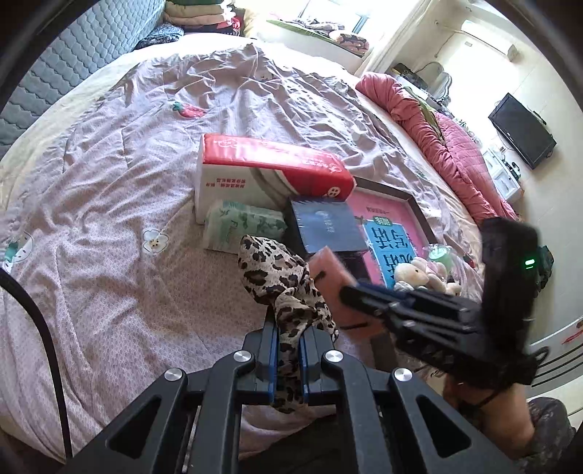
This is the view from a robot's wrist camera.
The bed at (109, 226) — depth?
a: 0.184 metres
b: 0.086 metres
a
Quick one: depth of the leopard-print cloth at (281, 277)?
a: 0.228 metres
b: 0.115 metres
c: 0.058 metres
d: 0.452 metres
b
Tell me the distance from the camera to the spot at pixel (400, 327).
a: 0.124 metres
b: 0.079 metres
a
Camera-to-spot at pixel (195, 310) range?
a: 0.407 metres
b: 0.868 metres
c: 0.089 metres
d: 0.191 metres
d
